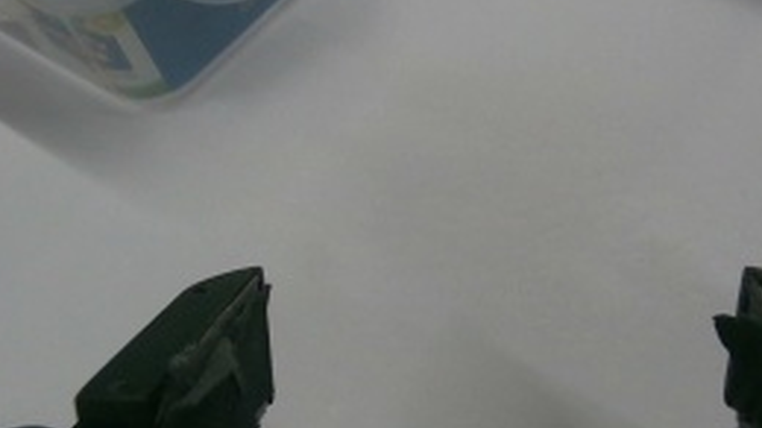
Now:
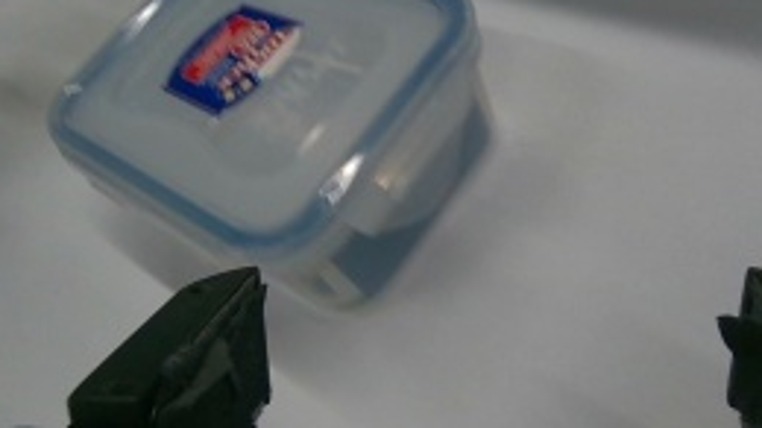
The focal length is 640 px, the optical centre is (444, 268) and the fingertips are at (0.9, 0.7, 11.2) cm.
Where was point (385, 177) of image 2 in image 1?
out of view
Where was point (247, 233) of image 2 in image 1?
out of view
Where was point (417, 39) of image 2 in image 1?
out of view
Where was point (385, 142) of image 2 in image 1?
out of view
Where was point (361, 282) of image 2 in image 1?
[164, 67]
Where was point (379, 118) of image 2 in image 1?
out of view
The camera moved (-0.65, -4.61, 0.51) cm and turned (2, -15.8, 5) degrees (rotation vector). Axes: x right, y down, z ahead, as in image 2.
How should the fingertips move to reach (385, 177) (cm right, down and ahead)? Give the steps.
Same point in image 1: out of view, so can't triangulate
Depth by eye: about 15.2 cm
Right of the camera = (x - centre x) * depth / focal length = (385 - 444) * 15.2 / 640 = -1.4 cm
Down from the camera = (y - centre y) * depth / focal length = (177 - 268) * 15.2 / 640 = -2.2 cm
Offset = (right, down, depth) - fingertips = (-1.4, -2.2, 15.2) - (0.9, 0.7, 11.2) = (-2.3, -2.9, 4.0) cm
Between the fingers? no
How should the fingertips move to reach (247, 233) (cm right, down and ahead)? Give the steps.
Same point in image 1: out of view, so can't triangulate
Depth by eye: about 14.9 cm
Right of the camera = (x - centre x) * depth / focal length = (247 - 444) * 14.9 / 640 = -4.6 cm
Down from the camera = (y - centre y) * depth / focal length = (233 - 268) * 14.9 / 640 = -0.8 cm
Offset = (right, down, depth) - fingertips = (-4.6, -0.8, 14.9) - (0.9, 0.7, 11.2) = (-5.5, -1.5, 3.7) cm
Between the fingers? no
